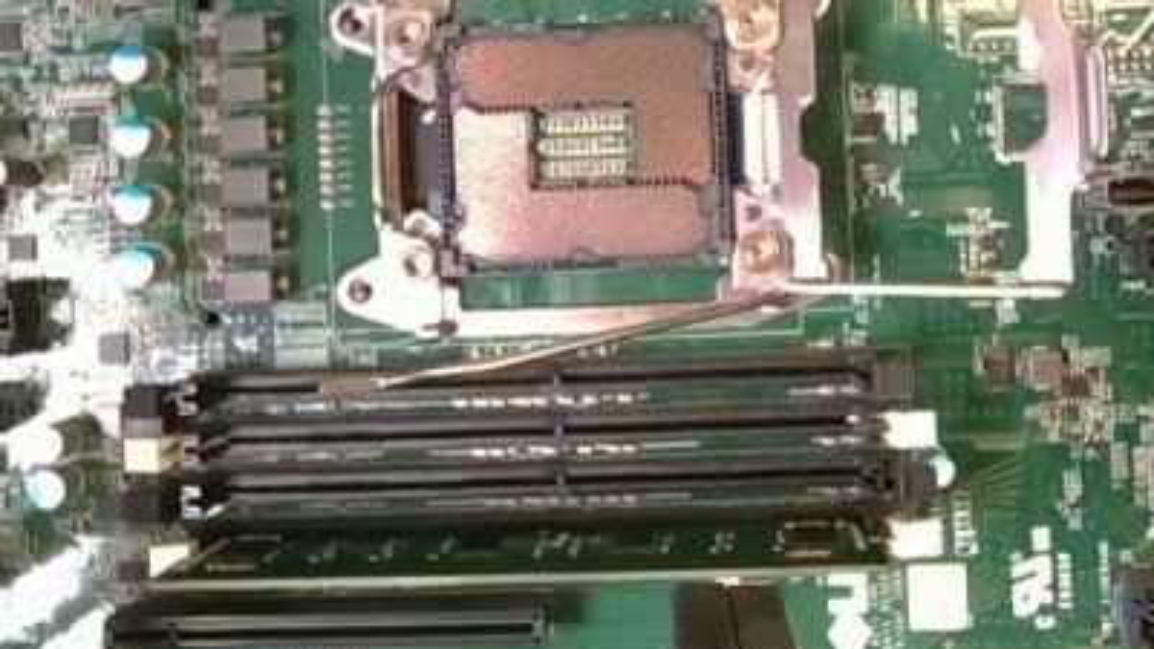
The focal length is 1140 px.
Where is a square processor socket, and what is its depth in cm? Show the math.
Pixel: (584, 154)
Endpoints: (443, 149), (725, 139)
Size in pixels = √((725 - 443)² + (149 - 139)²) = 282 px
Physical size ≈ 5.8 cm
Depth = focal length · physical size / size in pixels = 1140 · 5.8 / 282 = 23.4 cm
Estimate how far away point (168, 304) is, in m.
0.239
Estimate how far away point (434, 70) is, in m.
0.235
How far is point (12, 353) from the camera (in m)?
0.230
